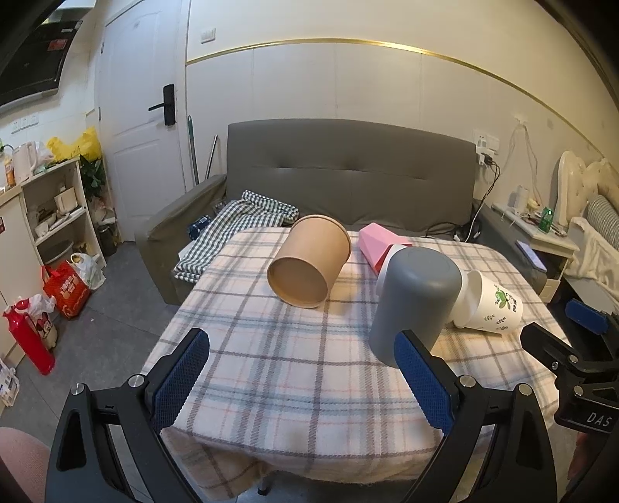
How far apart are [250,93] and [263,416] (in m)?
1.222

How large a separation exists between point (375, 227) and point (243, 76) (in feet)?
3.495

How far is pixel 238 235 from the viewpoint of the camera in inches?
17.48

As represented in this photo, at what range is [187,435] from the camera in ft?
0.473

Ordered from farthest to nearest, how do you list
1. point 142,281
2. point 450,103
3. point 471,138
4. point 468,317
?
1. point 142,281
2. point 471,138
3. point 450,103
4. point 468,317

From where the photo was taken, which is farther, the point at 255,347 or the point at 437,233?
the point at 437,233

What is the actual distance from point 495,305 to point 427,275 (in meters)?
0.128

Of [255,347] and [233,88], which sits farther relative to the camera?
[233,88]

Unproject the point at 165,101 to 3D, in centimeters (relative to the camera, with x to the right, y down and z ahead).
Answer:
(-75.1, -91.4, 93.1)

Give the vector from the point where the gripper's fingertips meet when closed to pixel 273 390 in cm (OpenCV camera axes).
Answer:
(-2.3, 7.4, 5.6)

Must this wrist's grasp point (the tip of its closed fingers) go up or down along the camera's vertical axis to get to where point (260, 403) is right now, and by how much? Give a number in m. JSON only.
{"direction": "down", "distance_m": 0.082}

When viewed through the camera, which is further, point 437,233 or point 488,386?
point 437,233

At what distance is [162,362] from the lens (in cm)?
7.4

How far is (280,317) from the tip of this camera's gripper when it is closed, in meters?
0.138

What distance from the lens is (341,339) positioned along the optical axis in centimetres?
23.7

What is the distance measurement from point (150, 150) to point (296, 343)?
1.506 meters

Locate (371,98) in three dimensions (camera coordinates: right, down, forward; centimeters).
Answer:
(31.8, -74.4, 83.8)

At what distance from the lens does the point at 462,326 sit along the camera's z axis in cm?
22.0

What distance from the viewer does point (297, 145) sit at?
3.017 feet

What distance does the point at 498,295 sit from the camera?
0.643 feet

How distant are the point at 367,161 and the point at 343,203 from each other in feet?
0.697

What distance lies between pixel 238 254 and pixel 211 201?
72.5cm

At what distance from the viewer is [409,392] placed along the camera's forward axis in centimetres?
17.7

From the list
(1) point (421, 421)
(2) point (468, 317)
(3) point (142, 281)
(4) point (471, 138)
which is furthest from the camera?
(3) point (142, 281)

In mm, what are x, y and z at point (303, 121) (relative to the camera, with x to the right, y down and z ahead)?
(15, -606, 877)

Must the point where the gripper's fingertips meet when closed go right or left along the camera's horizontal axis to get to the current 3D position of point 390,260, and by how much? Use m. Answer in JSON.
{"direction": "right", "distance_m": 0.075}

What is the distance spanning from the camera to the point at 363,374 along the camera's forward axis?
199mm
